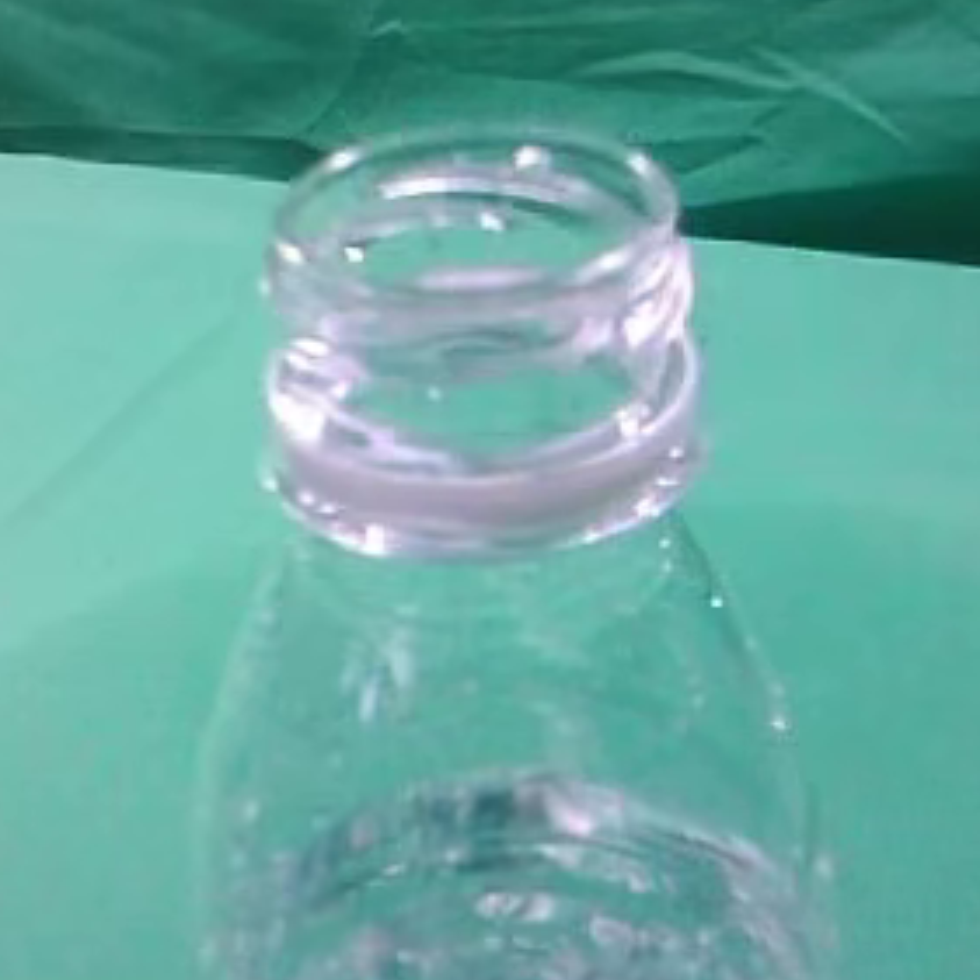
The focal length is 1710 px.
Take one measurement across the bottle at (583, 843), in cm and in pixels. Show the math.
Actual size ≈ 11.5 cm
Endpoints: (200, 843), (817, 843)
Size in pixels = 817 − 200 = 617 px
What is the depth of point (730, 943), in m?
0.289
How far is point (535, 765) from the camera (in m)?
0.330
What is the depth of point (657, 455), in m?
0.419
